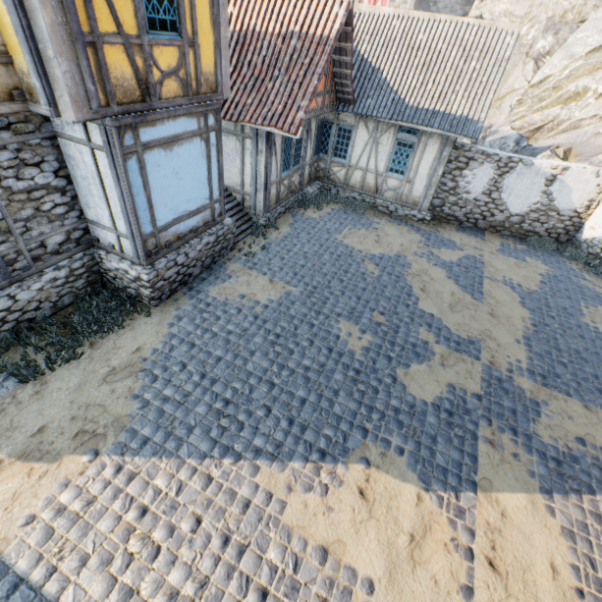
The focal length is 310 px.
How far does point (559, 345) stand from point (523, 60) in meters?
31.3

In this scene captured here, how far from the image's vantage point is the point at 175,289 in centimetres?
804

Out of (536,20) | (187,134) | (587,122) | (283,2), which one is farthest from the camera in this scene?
(536,20)

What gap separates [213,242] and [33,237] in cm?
382

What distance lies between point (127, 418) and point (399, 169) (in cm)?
1225

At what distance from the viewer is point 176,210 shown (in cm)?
745

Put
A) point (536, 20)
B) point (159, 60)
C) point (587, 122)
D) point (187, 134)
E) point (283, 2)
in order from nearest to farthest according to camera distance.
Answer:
point (159, 60) → point (187, 134) → point (283, 2) → point (587, 122) → point (536, 20)

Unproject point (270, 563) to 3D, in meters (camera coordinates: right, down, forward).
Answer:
(-0.41, 3.57, 4.30)

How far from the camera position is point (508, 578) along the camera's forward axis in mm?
4455

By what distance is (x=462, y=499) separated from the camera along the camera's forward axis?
518 centimetres

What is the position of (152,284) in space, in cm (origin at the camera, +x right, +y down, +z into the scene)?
(-340, -39, 726)

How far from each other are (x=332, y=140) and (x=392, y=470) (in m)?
12.2

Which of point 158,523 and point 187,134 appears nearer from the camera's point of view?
point 158,523

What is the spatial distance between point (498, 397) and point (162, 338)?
7.48 metres

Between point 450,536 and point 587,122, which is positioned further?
point 587,122

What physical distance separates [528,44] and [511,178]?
85.9 ft

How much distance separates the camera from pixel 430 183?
12.2m

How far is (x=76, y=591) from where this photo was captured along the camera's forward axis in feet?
12.8

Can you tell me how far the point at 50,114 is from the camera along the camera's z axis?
4.88 m

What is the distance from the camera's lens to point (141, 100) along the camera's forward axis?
5.76 metres

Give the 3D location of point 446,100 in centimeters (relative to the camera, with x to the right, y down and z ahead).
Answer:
(506, -697, 1084)

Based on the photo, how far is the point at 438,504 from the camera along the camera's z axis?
5.08m

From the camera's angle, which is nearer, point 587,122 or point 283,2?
point 283,2
